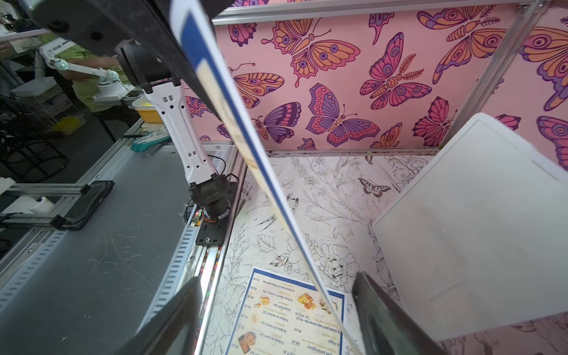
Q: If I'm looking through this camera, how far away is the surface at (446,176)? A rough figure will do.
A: Depth: 341 mm.
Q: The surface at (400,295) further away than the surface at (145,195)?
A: No
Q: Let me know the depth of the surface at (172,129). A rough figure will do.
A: The camera is 397 mm from the surface at (172,129).
